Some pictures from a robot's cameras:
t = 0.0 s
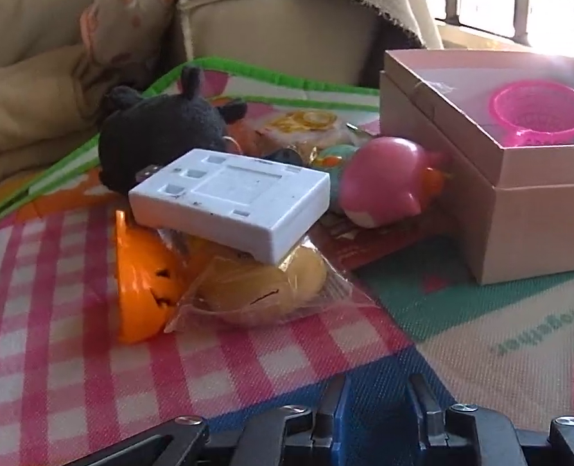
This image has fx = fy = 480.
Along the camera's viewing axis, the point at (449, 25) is 2942 millimeters out.
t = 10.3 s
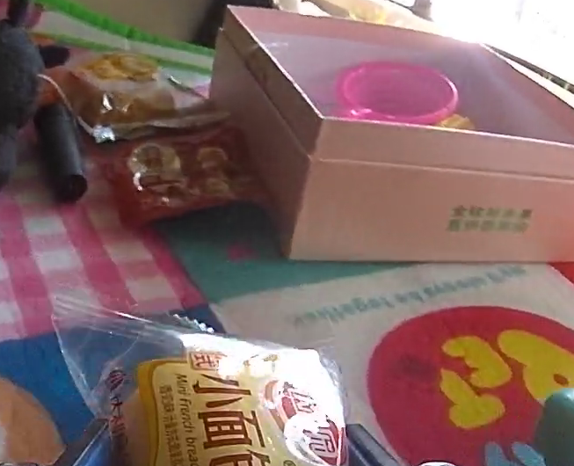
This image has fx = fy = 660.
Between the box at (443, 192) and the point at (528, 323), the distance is 72 millimeters.
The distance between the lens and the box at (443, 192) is 294 millimeters.
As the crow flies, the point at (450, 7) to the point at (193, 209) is 2831 millimeters.
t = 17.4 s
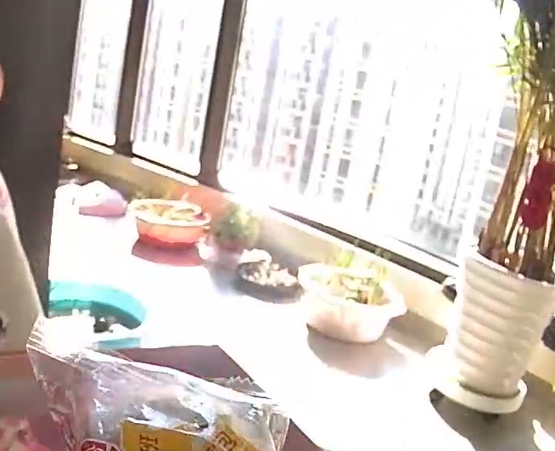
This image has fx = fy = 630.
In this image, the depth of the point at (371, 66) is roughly 2493 millimeters.
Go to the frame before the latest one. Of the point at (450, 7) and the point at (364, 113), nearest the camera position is the point at (364, 113).
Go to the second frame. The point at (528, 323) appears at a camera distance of 289 millimeters.
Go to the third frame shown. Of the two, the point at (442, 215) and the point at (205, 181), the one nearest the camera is the point at (442, 215).
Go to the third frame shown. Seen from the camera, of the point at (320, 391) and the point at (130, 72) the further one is the point at (130, 72).
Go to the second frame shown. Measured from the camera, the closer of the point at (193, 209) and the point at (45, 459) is the point at (45, 459).
